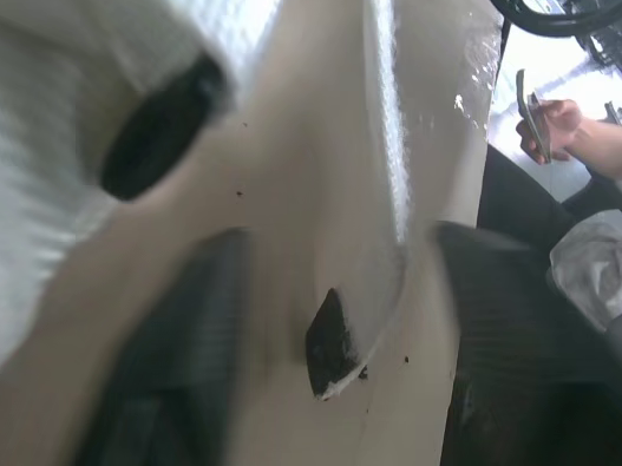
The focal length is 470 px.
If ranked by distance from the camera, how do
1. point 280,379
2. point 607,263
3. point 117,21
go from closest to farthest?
point 117,21
point 280,379
point 607,263

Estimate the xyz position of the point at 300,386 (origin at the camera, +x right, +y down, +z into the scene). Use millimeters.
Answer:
(-2, 36, 111)

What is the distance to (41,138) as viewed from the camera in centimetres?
7.3

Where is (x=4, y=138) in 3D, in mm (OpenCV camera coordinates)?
(-48, -15, 71)

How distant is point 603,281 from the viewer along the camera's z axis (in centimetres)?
77.2

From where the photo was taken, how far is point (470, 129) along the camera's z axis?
22.5 cm

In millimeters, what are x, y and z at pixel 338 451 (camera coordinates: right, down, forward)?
(6, 52, 111)

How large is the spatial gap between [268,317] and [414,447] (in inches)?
2.19

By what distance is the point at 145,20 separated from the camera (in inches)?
2.66

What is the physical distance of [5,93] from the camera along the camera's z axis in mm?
71

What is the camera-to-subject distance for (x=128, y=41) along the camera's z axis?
6.9cm

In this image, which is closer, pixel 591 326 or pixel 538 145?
pixel 591 326

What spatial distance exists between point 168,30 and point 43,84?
0.075 ft

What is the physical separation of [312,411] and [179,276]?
0.191 ft

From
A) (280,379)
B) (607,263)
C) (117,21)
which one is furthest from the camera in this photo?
(607,263)

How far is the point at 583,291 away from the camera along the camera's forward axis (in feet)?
2.540

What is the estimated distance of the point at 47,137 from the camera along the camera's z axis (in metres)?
0.073

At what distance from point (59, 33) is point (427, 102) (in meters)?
0.170

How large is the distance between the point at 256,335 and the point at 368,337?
0.025 meters

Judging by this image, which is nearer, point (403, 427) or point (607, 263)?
point (403, 427)

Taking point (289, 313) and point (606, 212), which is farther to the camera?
point (606, 212)

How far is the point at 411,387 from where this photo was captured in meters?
0.133

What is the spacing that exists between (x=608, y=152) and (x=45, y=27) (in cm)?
96.2
